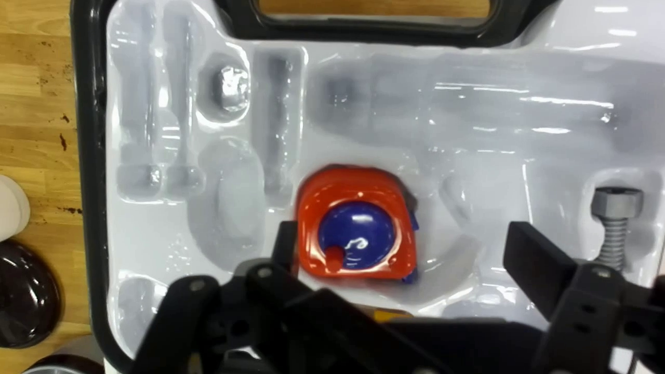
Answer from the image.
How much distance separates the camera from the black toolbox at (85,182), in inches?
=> 8.0 inches
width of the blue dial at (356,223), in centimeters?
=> 3.4 centimeters
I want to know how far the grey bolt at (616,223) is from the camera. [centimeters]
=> 16.7 centimeters
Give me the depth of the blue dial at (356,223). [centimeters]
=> 17.2 centimeters
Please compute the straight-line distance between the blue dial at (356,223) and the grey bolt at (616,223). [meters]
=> 0.114 meters
